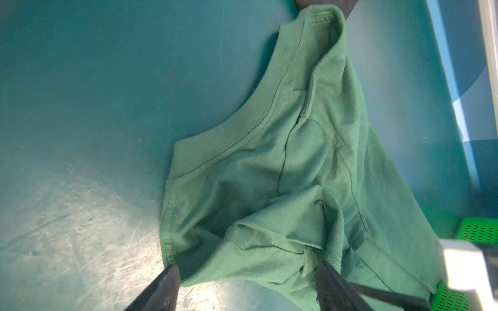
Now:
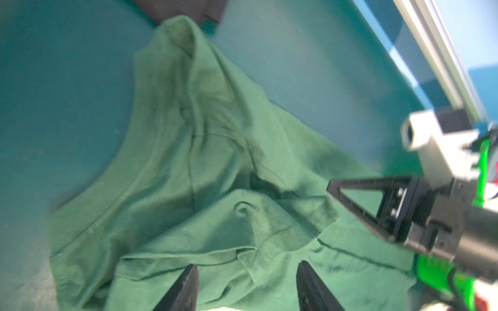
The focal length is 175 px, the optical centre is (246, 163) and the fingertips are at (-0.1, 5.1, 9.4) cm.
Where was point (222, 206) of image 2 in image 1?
[308, 198]
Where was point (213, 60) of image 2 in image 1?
[344, 52]
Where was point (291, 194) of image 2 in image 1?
[353, 204]
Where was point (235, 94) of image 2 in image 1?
[342, 91]
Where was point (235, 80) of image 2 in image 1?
[352, 77]
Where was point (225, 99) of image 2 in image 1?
[332, 92]
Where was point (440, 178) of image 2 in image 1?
out of view
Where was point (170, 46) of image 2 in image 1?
[309, 29]
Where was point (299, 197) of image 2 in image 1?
[358, 208]
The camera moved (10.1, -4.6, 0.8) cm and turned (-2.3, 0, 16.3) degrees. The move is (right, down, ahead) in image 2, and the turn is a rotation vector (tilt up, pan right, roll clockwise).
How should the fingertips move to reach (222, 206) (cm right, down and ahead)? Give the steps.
Match in image 1: (308, 198)
Lens distortion: small
Without the rotation = (308, 198) rotated by (2.3, 0, -16.3) degrees = (314, 172)
Shift in x = 314 − 222 = 92 px
Pixels from centre = 314 − 246 = 68 px
Depth = (focal length × move right − pixels from centre × move ahead) / shift = (175 × 10.1 − 68 × 0.8) / 92 = (1767.5 − 54.4) / 92 = 1713.1 / 92 = 18.6 cm
Right of the camera ≈ -2.6 cm
Down from the camera ≈ 4.3 cm
Offset = (right, down, depth) − fingertips = (-2.6, 4.3, 18.6) − (-0.1, 5.1, 9.4) = (-2.5, -0.8, 9.2) cm
Would the fingertips close on that exact spot? no
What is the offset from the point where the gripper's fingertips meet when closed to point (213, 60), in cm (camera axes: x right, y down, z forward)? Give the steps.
Match in image 1: (344, 52)
Lens distortion: small
Without the rotation = (344, 52) rotated by (2.3, 0, -16.3) degrees = (310, 18)
Shift in x = 310 − 213 = 97 px
Pixels from centre = 310 − 246 = 64 px
Depth = (focal length × move right − pixels from centre × move ahead) / shift = (175 × 10.1 − 64 × 0.8) / 97 = (1767.5 − 51.2) / 97 = 1716.3 / 97 = 17.7 cm
Right of the camera ≈ -3.4 cm
Down from the camera ≈ -9.8 cm
Offset = (right, down, depth) − fingertips = (-3.4, -9.8, 17.7) − (-0.1, 5.1, 9.4) = (-3.3, -14.9, 8.3) cm
Would the fingertips close on that exact spot? no
